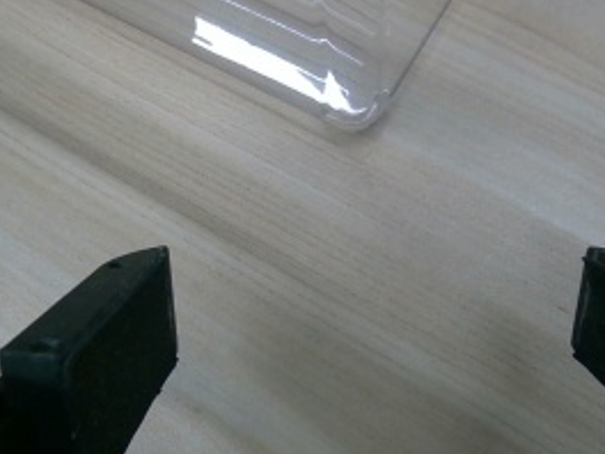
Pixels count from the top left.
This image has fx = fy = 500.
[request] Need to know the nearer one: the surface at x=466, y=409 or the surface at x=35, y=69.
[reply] Between the surface at x=466, y=409 and the surface at x=35, y=69, the one that comes first in depth is the surface at x=466, y=409.
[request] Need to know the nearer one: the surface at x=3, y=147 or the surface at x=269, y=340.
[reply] Between the surface at x=3, y=147 and the surface at x=269, y=340, the one that comes first in depth is the surface at x=269, y=340.
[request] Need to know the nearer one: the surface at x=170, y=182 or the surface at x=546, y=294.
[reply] Between the surface at x=170, y=182 and the surface at x=546, y=294, the one that comes first in depth is the surface at x=546, y=294.
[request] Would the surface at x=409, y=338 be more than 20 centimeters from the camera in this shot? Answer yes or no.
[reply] No.
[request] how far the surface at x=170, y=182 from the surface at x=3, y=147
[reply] Between the surface at x=170, y=182 and the surface at x=3, y=147, the distance is 5.2 centimeters.
